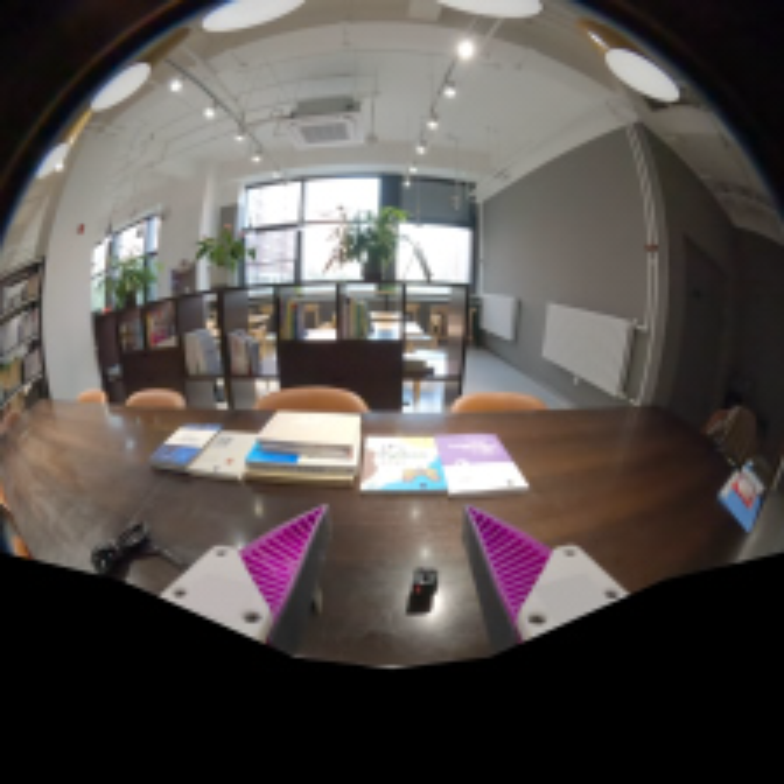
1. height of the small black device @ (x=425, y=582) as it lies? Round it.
0.06 m
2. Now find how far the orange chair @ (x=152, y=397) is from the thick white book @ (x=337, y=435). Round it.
1.05 m
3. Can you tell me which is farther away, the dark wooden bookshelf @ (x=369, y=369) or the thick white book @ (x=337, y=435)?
the dark wooden bookshelf
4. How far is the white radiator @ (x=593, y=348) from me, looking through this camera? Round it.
2.61 m
